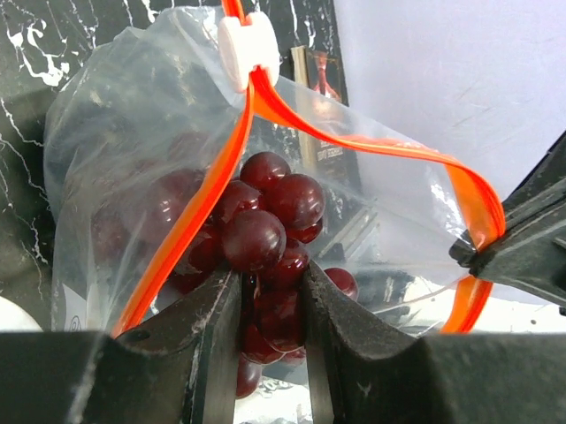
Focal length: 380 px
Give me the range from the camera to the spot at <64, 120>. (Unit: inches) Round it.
about 10 in
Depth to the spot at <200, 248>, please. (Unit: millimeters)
about 128 mm
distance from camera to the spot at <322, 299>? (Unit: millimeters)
about 97 mm
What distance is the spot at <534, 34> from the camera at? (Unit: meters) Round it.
about 0.58 m
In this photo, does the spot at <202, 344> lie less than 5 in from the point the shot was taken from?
yes
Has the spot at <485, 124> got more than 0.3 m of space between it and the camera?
yes
